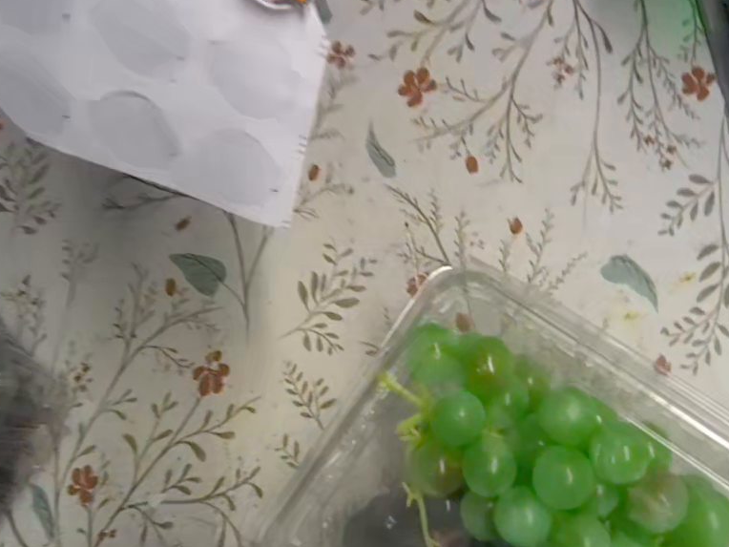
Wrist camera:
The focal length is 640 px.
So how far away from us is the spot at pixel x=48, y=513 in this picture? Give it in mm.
305 mm, roughly.
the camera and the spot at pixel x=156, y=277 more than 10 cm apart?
yes
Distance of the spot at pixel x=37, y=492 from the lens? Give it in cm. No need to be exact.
Roughly 31 cm from the viewpoint.
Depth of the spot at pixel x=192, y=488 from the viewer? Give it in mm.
Looks like 288 mm.
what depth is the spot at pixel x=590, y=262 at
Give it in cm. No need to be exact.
It's roughly 27 cm from the lens.
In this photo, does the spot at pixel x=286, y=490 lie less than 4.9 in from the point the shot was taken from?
no
